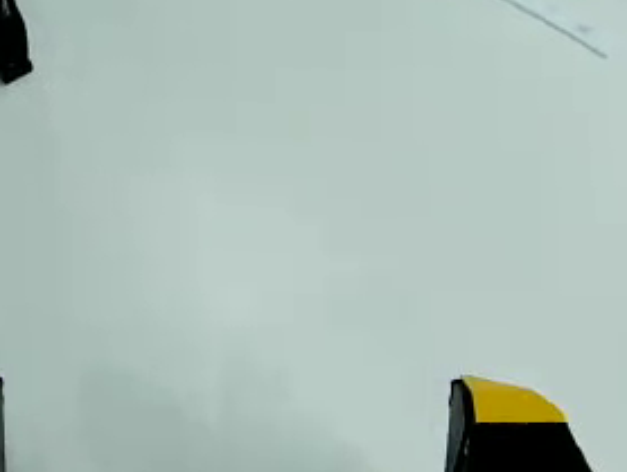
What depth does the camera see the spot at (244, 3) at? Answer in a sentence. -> From the viewpoint of this photo, the spot at (244, 3) is 14.2 inches away.
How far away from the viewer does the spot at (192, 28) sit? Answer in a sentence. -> The range from the camera to the spot at (192, 28) is 13.0 inches.
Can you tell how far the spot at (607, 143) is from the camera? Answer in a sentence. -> The camera is separated from the spot at (607, 143) by 12.4 inches.
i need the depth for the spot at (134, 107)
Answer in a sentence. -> The spot at (134, 107) lies at roughly 10.6 inches from the camera.
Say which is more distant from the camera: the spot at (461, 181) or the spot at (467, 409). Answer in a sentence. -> Of the two, the spot at (461, 181) and the spot at (467, 409), the farther is the spot at (461, 181).
